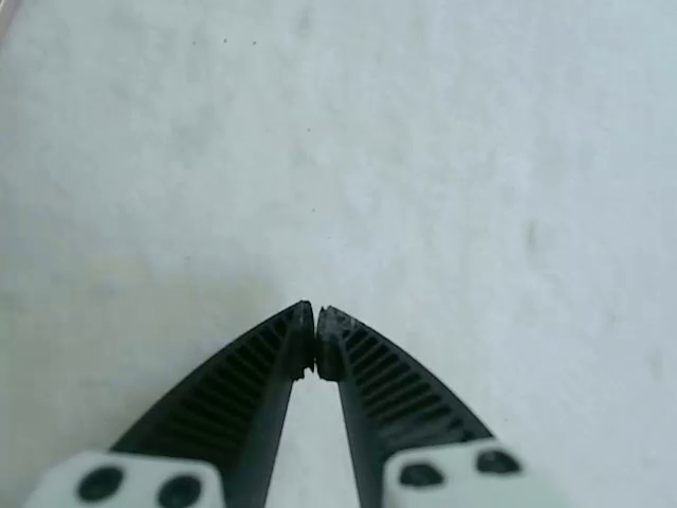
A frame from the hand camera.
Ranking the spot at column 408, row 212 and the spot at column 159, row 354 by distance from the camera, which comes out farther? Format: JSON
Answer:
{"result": "spot at column 408, row 212"}
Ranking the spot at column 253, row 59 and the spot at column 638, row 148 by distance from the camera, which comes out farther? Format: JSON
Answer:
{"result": "spot at column 638, row 148"}
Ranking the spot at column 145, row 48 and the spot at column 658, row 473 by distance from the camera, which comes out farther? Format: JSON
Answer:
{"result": "spot at column 658, row 473"}
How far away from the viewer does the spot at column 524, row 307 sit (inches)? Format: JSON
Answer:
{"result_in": 7.4}
